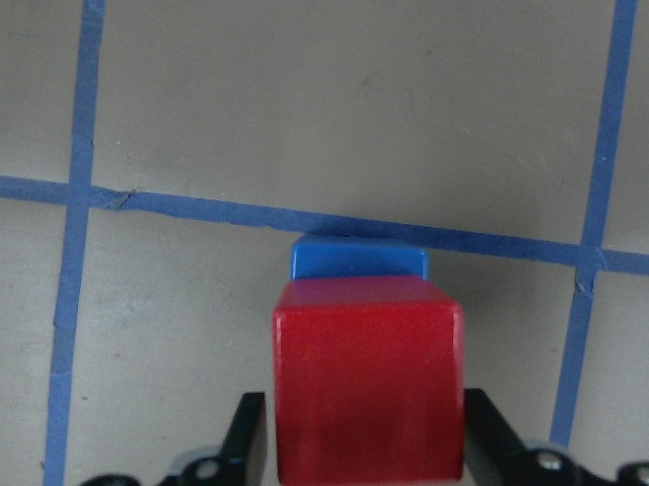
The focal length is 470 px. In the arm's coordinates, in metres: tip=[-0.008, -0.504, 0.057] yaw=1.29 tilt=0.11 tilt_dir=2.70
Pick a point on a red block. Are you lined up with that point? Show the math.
Red block: pixel (370, 404)
Going straight down, the gripper lands at: (361, 412)
Offset right in the image ≈ 0.000 m
Offset up in the image ≈ 0.015 m
Image right, in the arm's axes = (cos(yaw), sin(yaw)) = (cos(1.29), sin(1.29)) = (0.277, 0.961)
Image up, in the arm's axes = (-sin(yaw), cos(yaw)) = (-0.961, 0.277)
Move = offset right · image right + offset up · image up = 0.000 · (0.277, 0.961) + 0.015 · (-0.961, 0.277) = (-0.014, 0.004) m
Target = tip + move = (-0.008, -0.504) + (-0.014, 0.004) = (-0.022, -0.500) m
Length of the move = √((-0.014)² + 0.004²) = 0.015 m
Lined up (within 0.02 m)? 0.015 < 0.02, so yes
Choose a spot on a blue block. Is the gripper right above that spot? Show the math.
Blue block: pixel (320, 257)
Going straight down, the gripper lands at: (361, 412)
Offset right in the image ≈ -0.012 m
Offset up in the image ≈ 0.053 m
Image right, in the arm's axes = (cos(yaw), sin(yaw)) = (cos(1.29), sin(1.29)) = (0.277, 0.961)
Image up, in the arm's axes = (-sin(yaw), cos(yaw)) = (-0.961, 0.277)
Move = offset right · image right + offset up · image up = -0.012 · (0.277, 0.961) + 0.053 · (-0.961, 0.277) = (-0.054, 0.003) m
Target = tip + move = (-0.008, -0.504) + (-0.054, 0.003) = (-0.062, -0.501) m
Length of the move = √((-0.054)² + 0.003²) = 0.054 m
Lined up (within 0.02 m)? 0.054 ≥ 0.02, so no
